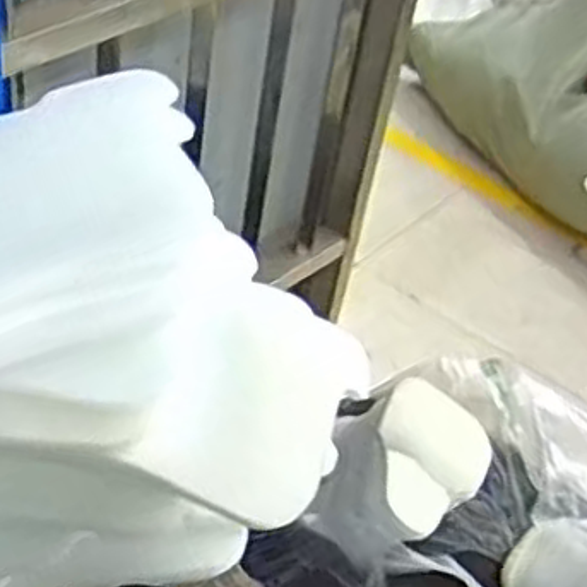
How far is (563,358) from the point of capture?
5.815 feet

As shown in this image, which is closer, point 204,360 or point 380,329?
point 204,360

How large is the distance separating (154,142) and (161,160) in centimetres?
1.4

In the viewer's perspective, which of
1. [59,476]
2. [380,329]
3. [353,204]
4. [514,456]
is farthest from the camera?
[380,329]

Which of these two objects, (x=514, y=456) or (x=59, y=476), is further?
(x=514, y=456)

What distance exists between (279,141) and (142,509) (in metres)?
0.58

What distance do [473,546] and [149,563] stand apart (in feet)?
1.41

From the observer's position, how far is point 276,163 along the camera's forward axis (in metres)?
1.06

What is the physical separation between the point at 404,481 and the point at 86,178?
42.1 cm

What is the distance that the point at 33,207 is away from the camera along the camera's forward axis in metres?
0.52

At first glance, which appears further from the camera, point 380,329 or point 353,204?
point 380,329

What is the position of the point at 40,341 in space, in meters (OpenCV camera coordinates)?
(-0.119, 0.022, 0.476)

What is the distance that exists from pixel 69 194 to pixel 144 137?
0.07 meters

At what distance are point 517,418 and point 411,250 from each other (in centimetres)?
93.7

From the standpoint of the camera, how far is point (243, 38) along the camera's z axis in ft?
3.12

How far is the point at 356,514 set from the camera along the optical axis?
834 mm

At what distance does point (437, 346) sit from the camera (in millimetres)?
1783

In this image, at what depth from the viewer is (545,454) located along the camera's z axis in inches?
37.76

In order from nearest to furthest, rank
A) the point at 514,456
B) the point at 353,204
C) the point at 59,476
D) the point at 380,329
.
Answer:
the point at 59,476
the point at 514,456
the point at 353,204
the point at 380,329

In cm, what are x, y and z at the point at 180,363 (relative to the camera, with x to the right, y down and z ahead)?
(-5.6, 3.5, 50.9)

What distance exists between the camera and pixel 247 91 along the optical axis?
98.8 cm

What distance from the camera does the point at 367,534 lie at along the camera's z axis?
0.82 meters

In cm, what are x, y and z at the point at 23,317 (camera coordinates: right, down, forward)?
(-12.7, 1.1, 47.5)
